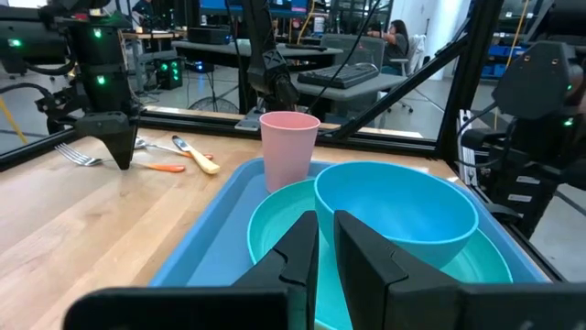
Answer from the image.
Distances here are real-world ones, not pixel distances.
Measured point to point, pixel (304, 202) and pixel (244, 249) are 100 millimetres apart.
Of pixel (44, 292) and pixel (397, 202), the more distant from the viewpoint is pixel (397, 202).
The depth of pixel (73, 106) is 405 millimetres.
Straight-line distance, pixel (37, 220) to pixel (397, 202): 419 millimetres.
Pixel (244, 249) is at a depth of 321 millimetres.
Measured from the camera, pixel (361, 240) is 79 millimetres away.
Pixel (304, 202) sits 380 millimetres from the camera.
In camera coordinates, pixel (37, 220) has a depth of 343 millimetres.
